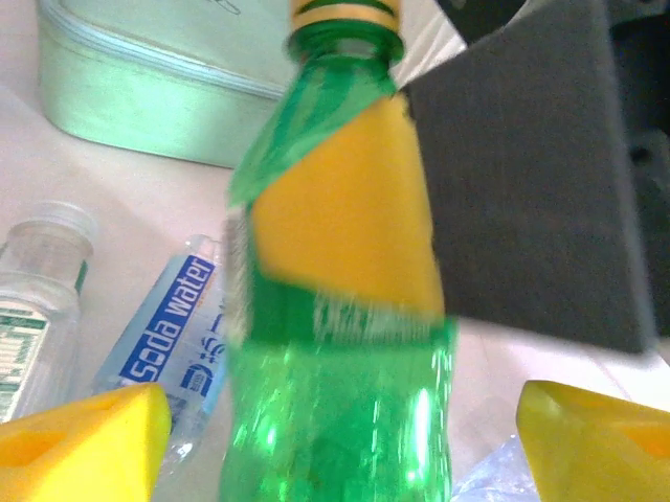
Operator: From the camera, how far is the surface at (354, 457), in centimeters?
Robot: It's 8.7 cm away.
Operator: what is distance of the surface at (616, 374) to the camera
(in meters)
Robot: The depth is 0.465 m.
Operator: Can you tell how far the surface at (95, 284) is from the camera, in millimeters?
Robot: The depth is 253 mm.
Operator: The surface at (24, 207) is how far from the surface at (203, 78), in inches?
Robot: I'd say 5.7 in.
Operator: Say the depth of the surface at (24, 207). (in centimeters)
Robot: It's 26.0 cm away.
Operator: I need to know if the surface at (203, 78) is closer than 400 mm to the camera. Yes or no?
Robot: yes
